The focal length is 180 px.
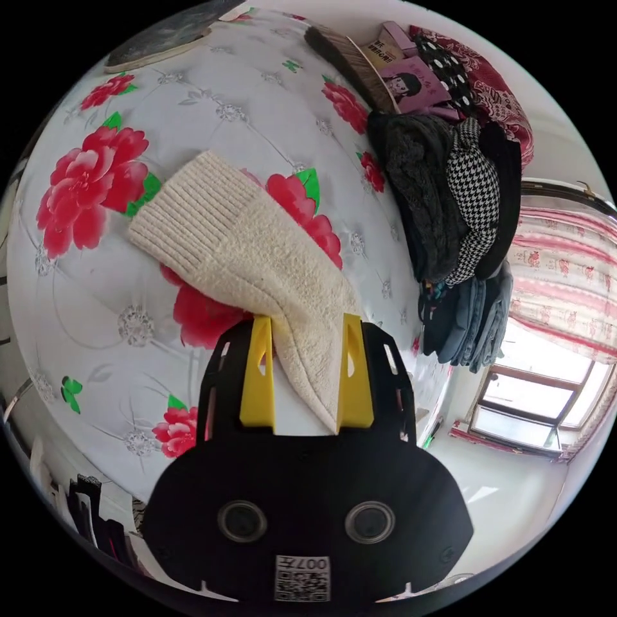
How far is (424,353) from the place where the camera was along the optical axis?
0.605 metres

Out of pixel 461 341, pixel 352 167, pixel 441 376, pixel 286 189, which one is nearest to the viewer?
pixel 286 189

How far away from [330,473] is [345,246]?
26.9 cm

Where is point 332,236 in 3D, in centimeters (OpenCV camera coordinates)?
(3.0, -11.0, 24.2)

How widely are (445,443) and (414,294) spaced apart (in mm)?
2808

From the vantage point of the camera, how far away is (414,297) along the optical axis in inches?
18.09

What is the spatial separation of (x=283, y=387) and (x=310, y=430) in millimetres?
122

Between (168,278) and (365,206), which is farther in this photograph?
(365,206)

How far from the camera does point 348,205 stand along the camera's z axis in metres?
0.253

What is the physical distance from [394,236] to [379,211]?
7.3cm

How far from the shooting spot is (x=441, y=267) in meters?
0.386

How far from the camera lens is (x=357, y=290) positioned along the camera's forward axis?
0.955 feet

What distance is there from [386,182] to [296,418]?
0.487 m

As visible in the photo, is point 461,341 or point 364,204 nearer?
point 364,204

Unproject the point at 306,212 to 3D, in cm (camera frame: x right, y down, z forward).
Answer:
(-0.5, -13.0, 21.0)

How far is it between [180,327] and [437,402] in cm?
184.1

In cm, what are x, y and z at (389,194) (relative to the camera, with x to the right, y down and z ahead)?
(17.2, -26.2, 32.3)

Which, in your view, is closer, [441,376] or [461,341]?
[461,341]

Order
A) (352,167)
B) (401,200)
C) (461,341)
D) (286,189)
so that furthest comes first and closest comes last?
(461,341) → (401,200) → (352,167) → (286,189)

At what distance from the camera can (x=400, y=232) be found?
0.364 metres

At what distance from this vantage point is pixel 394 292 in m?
0.377

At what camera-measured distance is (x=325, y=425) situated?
294 mm

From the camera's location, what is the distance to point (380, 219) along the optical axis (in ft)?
1.011
